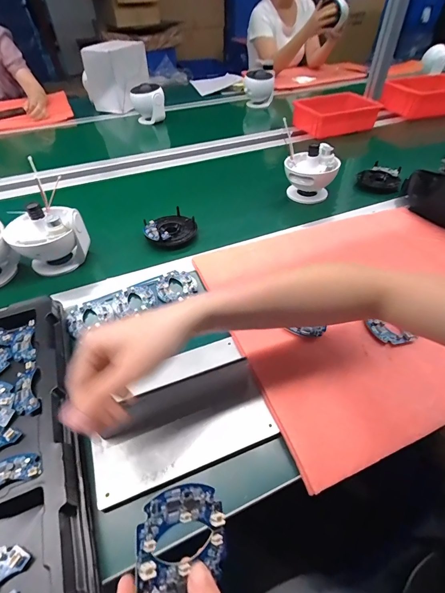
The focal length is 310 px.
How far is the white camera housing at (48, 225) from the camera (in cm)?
53.1
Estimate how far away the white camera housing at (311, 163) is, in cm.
71.3
